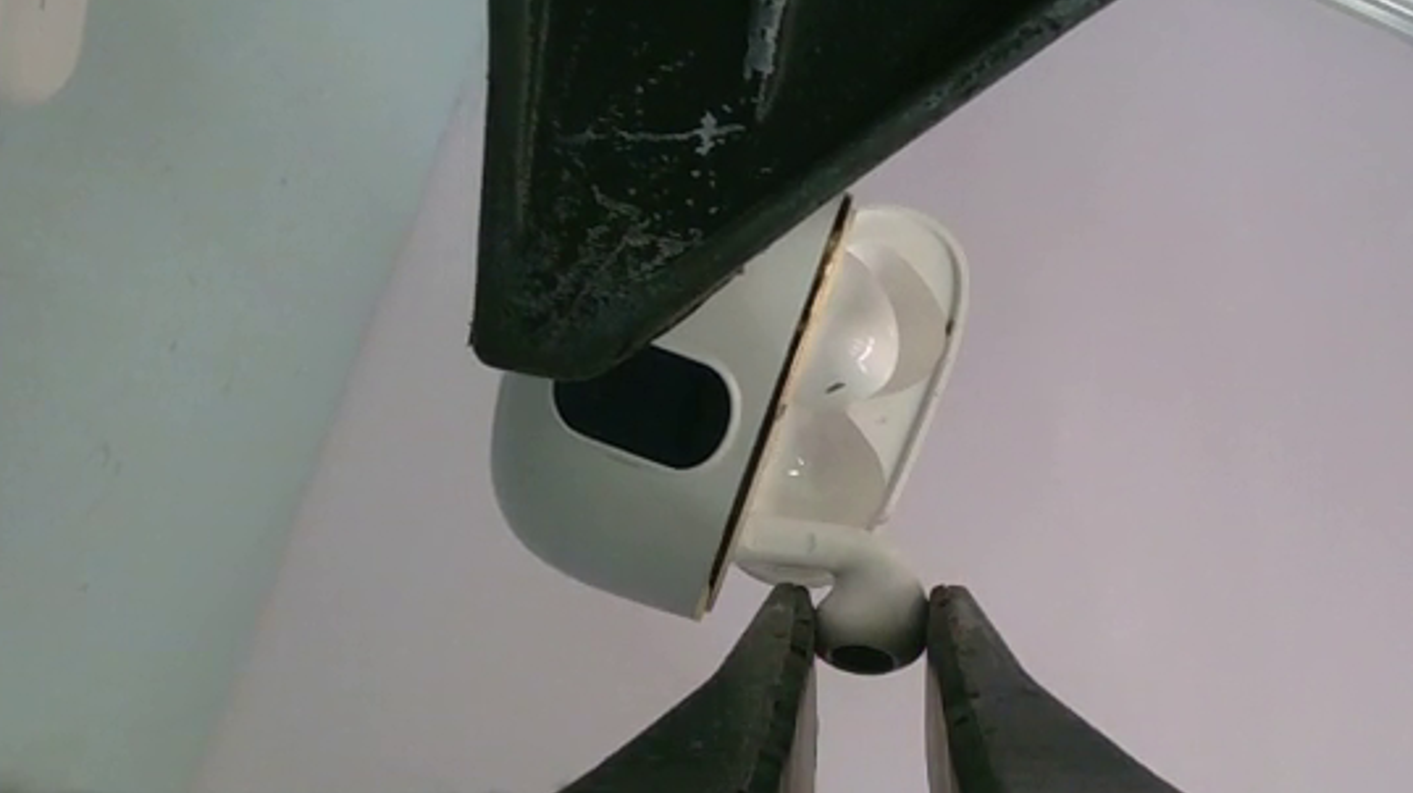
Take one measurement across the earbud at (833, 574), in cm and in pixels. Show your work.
Real span ≈ 2.4 cm
Edges: (785, 519), (909, 662)
Span in the image = √((909 − 785)² + (662 − 519)²) = 189 px
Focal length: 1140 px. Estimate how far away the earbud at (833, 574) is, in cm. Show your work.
Distance from the camera = focal length × real span / span in the image = 1140 × 2.4 / 189 = 14.5 cm
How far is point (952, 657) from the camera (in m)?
0.111
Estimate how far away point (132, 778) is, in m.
0.580
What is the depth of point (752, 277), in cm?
11.7
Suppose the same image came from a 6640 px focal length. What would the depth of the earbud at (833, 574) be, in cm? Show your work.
Distance from the camera = focal length × real span / span in the image = 6640 × 2.4 / 189 = 84.3 cm
